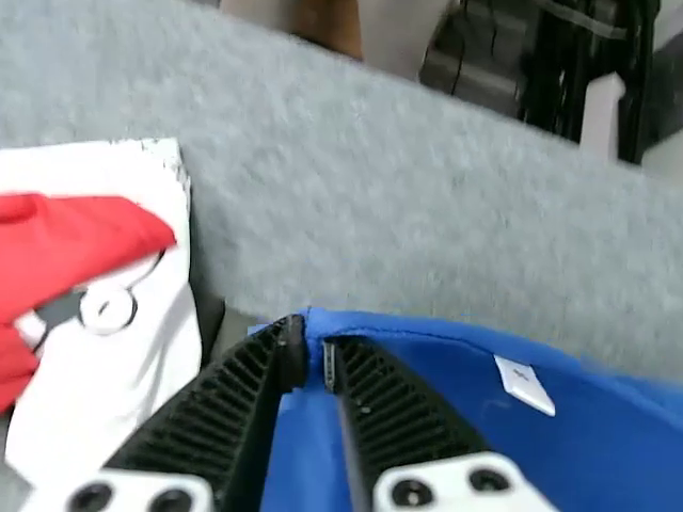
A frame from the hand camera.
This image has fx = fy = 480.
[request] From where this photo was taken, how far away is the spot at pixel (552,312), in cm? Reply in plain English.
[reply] The depth of the spot at pixel (552,312) is 33.7 cm.
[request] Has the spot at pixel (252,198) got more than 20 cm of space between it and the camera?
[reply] yes
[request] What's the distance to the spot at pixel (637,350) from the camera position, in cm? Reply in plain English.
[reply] Looking through the camera, the spot at pixel (637,350) is about 33.6 cm away.
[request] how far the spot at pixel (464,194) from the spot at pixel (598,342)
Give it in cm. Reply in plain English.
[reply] From the spot at pixel (464,194) to the spot at pixel (598,342) it is 13.6 cm.
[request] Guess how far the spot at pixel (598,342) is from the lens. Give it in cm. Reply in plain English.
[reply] The depth of the spot at pixel (598,342) is 33.4 cm.
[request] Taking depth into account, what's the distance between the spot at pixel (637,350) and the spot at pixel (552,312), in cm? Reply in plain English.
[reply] Going straight from the spot at pixel (637,350) to the spot at pixel (552,312) covers 6.4 cm.
